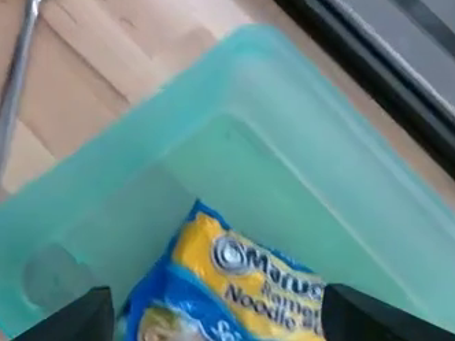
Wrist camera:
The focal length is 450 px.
> tool tip to the teal tray at (395, 196), distance please
roughly 21.7 cm
